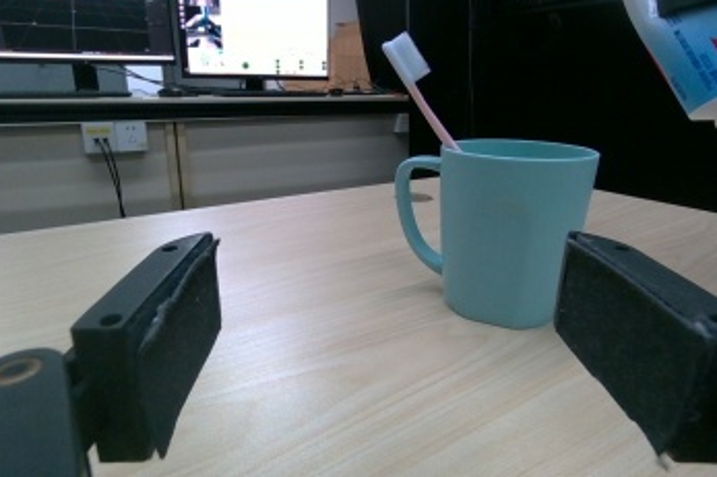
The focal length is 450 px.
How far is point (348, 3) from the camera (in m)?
2.543
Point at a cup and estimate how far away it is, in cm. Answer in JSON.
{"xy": [515, 182], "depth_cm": 23.0}
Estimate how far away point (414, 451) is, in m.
0.176
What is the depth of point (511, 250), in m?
0.244
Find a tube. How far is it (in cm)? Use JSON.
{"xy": [691, 40], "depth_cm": 27.5}
